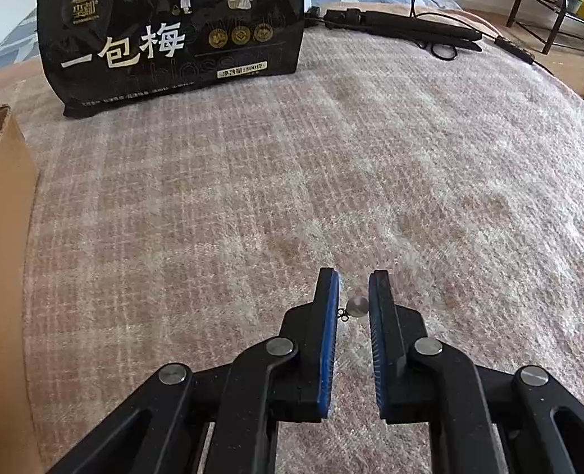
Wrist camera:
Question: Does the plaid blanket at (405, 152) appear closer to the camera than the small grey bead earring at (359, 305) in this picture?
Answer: Nope.

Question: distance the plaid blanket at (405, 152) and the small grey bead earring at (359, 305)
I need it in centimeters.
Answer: 12.7 centimeters.

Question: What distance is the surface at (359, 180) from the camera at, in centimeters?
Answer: 22.3 centimeters.

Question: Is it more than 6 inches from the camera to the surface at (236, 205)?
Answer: Yep.

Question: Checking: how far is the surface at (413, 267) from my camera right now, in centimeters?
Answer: 18.6 centimeters.

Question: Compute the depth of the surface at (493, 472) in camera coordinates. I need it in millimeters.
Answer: 41 millimeters.

